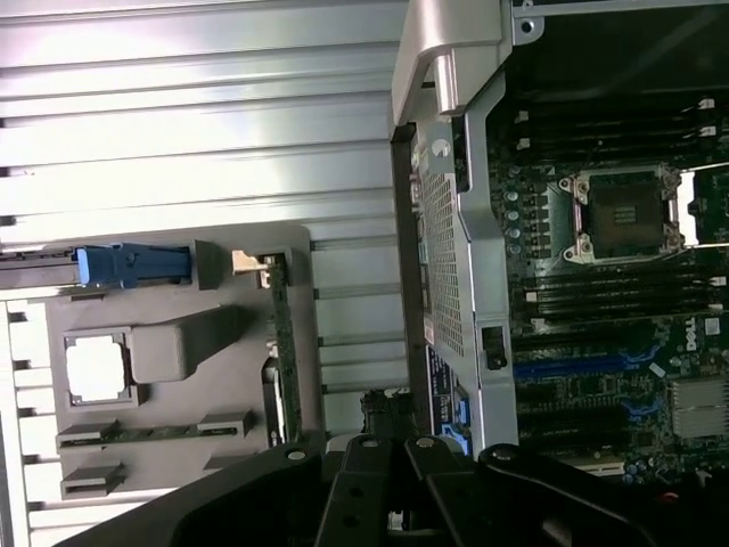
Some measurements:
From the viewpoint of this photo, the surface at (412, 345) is 0.358 m away.
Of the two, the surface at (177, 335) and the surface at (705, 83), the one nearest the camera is the surface at (177, 335).
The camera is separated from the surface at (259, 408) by 0.369 m.
